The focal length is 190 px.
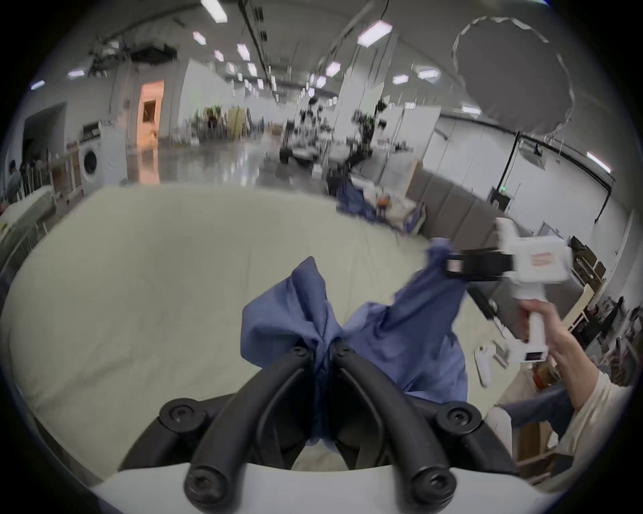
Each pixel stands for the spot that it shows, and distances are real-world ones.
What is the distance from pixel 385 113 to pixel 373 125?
171.3cm

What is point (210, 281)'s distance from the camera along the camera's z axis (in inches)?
15.03

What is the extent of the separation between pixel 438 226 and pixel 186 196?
1.225 metres

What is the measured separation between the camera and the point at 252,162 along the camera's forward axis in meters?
3.391

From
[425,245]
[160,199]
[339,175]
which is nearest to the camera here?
[160,199]

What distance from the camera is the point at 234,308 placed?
13.82 inches

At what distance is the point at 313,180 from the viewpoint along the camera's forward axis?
3100 millimetres

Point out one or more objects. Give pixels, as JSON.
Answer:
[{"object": "cloth", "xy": [300, 313]}]

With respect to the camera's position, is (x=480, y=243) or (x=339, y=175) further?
(x=339, y=175)

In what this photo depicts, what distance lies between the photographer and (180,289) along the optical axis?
0.337 meters

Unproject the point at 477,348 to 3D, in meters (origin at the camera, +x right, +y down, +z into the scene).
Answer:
(0.461, 0.269, 0.395)

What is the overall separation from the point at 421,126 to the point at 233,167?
124.39 inches

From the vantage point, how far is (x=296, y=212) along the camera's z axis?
78.6 centimetres

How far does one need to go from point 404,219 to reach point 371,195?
229 millimetres

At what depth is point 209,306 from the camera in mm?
335

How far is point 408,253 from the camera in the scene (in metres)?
0.755

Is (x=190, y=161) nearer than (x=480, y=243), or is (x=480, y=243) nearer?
(x=480, y=243)

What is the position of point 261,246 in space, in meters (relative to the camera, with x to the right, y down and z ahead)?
(-0.176, -0.035, 0.539)
